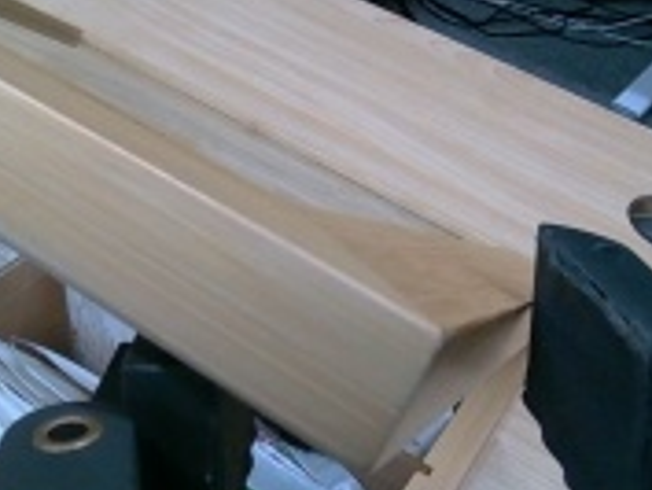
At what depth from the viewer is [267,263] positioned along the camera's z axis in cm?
6.5

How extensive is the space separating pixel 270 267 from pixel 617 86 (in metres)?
1.92

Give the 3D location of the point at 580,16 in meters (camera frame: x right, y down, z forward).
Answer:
(0.658, -0.591, 2.059)

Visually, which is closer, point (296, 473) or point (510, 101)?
point (296, 473)

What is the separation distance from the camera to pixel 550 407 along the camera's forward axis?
91 mm

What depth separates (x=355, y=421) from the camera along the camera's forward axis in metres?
0.07

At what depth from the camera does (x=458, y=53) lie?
53.0 cm

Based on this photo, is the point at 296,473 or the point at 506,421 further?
the point at 506,421

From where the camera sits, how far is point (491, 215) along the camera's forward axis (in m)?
0.41

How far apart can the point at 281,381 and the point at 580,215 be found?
15.19 inches

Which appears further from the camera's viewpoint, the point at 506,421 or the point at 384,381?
the point at 506,421

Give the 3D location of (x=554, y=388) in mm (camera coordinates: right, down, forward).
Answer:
(26, 16, 90)

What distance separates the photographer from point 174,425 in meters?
0.07

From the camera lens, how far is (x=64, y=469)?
6.3 centimetres

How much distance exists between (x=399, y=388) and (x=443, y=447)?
0.17 meters

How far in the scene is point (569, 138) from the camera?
1.566ft

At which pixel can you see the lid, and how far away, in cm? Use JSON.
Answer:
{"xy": [101, 233], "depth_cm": 7.1}

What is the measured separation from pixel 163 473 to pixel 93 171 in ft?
0.09
